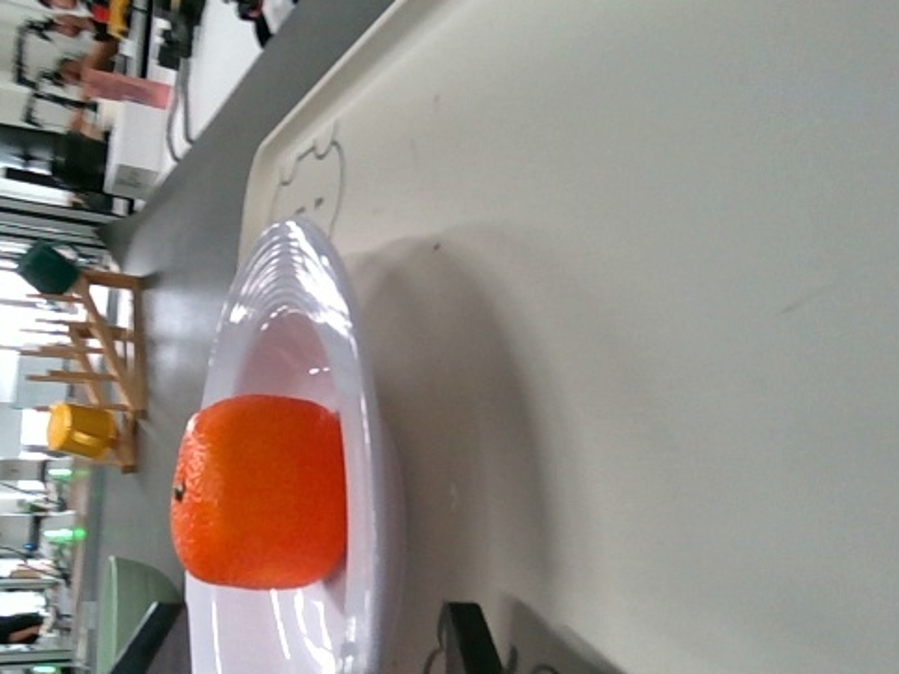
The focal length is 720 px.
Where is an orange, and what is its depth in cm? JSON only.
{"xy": [257, 511], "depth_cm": 22.3}
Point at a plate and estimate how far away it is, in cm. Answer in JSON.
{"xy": [287, 660], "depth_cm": 28.5}
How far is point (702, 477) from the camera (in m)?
0.122
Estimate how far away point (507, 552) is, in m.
0.170
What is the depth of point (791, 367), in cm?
10.8
